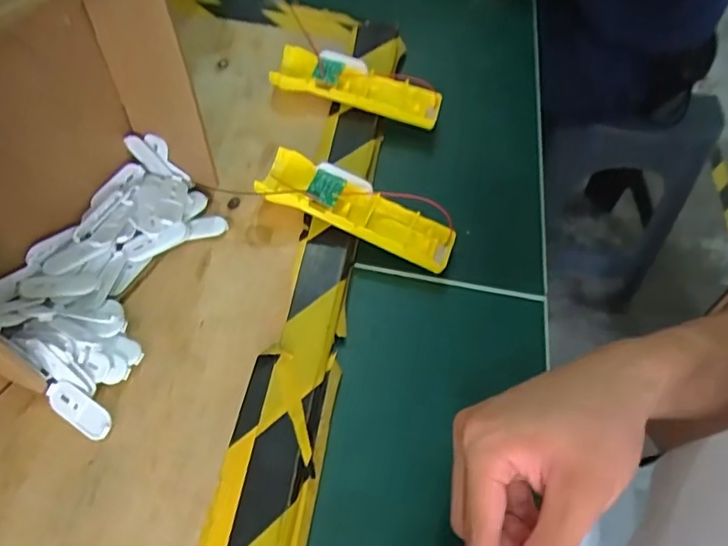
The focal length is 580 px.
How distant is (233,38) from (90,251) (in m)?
0.297

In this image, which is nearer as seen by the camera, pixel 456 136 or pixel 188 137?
pixel 188 137

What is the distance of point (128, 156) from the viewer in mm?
459

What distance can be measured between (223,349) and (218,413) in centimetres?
4.5

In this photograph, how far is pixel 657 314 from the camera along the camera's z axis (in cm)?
142.7

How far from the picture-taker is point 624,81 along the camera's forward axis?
100.3cm

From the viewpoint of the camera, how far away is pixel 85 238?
42.6 cm

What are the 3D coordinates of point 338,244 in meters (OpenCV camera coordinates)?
(-0.020, -0.023, 0.456)

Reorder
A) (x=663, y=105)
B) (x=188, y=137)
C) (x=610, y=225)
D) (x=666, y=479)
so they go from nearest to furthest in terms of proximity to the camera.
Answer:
(x=666, y=479) → (x=188, y=137) → (x=663, y=105) → (x=610, y=225)

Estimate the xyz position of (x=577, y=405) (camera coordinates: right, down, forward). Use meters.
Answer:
(0.103, 0.064, 0.278)

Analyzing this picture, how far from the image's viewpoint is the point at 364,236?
456 millimetres

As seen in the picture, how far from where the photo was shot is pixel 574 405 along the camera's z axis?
27.9cm

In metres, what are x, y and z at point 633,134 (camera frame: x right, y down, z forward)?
(0.506, -0.260, 1.083)

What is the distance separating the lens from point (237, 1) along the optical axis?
0.632 meters

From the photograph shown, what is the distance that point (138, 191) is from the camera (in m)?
0.445

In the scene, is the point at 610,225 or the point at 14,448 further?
the point at 610,225

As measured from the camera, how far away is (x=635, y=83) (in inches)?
40.20

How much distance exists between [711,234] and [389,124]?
4.916ft

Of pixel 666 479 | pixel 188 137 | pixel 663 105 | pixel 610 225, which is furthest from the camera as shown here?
pixel 610 225

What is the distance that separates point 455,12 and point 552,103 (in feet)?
1.026

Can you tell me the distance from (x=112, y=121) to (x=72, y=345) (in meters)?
0.179

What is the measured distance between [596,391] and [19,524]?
0.320 metres

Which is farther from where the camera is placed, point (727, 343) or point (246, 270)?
point (246, 270)
